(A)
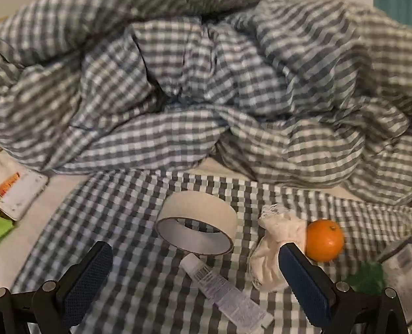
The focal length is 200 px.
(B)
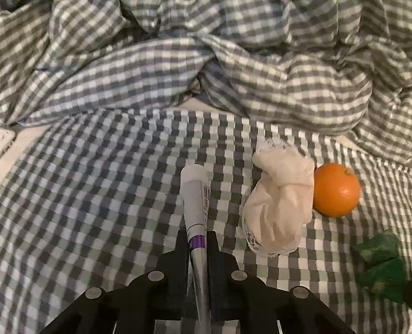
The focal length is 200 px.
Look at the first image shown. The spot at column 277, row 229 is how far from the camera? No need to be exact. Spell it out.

Twenty centimetres

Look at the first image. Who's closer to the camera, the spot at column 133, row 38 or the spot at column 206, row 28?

The spot at column 133, row 38

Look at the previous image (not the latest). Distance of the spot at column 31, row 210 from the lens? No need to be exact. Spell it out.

Twenty-four centimetres

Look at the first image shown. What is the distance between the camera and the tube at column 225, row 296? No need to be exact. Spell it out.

Seventeen centimetres

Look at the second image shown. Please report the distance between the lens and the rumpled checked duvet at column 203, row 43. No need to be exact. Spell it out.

Twenty-one centimetres

